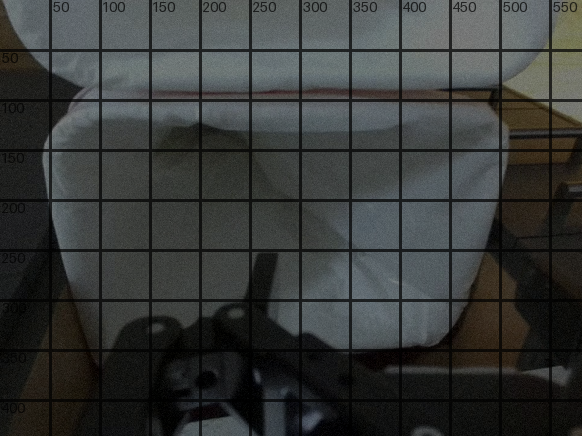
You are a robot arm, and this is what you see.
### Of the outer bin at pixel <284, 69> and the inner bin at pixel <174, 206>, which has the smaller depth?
outer bin

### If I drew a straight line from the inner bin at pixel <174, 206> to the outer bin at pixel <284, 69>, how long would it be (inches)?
11.2

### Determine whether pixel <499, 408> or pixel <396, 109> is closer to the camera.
pixel <499, 408>

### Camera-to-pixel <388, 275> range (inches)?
19.6

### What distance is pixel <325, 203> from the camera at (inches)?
20.3

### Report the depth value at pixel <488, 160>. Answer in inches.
14.9

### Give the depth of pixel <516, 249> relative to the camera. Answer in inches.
15.9

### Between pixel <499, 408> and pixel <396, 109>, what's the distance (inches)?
10.8

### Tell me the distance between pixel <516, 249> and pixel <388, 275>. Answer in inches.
5.6

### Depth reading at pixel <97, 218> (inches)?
14.5

